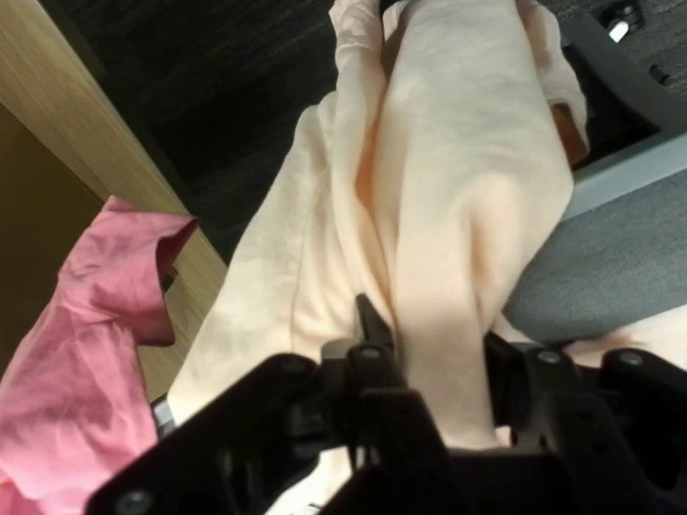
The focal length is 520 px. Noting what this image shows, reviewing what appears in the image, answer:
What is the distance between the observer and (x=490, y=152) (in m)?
0.151

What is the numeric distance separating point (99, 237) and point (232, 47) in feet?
3.619

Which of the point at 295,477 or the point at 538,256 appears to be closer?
the point at 295,477

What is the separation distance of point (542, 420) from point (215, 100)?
1379 mm

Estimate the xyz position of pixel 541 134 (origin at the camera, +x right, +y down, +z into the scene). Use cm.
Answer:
(5.7, -3.5, 15.5)

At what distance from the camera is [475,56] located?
173 millimetres

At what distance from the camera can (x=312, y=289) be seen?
0.170 m

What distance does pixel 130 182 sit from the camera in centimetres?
58.3

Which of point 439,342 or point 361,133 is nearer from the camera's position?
point 439,342

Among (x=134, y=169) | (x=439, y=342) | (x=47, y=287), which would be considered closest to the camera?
(x=439, y=342)

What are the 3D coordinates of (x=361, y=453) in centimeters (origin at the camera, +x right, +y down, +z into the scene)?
(0.4, 3.9, 10.4)

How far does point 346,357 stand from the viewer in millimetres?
128

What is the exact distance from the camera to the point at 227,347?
0.181 metres

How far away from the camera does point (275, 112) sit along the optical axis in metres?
1.351

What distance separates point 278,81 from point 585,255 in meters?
1.248

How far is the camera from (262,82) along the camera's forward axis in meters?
1.316

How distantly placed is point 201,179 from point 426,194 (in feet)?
4.580

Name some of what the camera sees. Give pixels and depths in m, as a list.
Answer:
- peach cloth (462,136): 0.155 m
